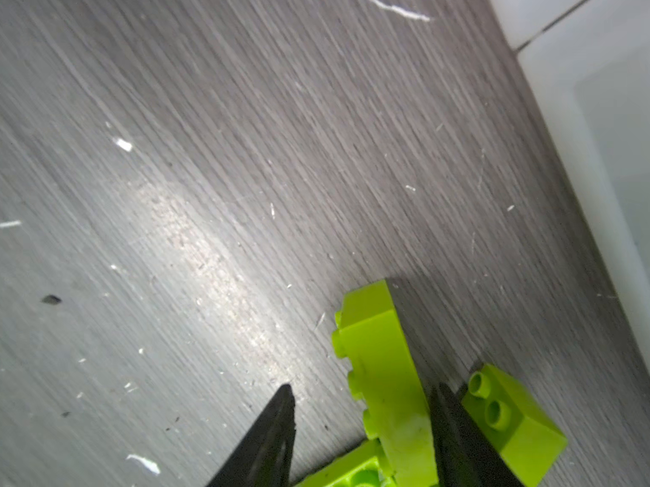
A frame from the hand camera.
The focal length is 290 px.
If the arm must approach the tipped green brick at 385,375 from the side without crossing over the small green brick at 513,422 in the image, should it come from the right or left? left
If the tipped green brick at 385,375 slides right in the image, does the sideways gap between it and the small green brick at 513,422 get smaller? yes
